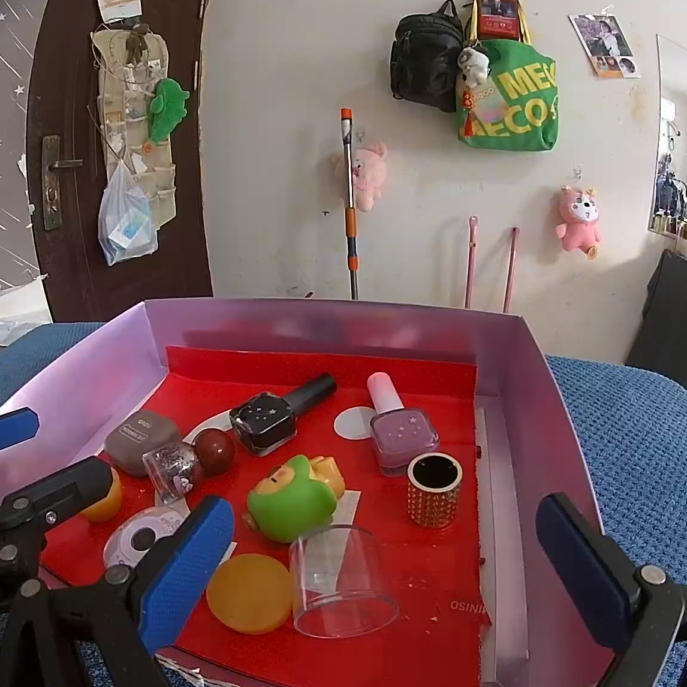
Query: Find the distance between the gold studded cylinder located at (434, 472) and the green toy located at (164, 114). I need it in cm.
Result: About 127.4 cm.
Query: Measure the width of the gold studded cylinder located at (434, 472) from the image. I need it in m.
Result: About 0.023 m.
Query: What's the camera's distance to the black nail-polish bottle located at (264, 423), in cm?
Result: About 21.3 cm.
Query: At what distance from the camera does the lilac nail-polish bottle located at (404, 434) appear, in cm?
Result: About 20.3 cm.
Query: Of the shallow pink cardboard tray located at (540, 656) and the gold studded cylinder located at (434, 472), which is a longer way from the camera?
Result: The gold studded cylinder.
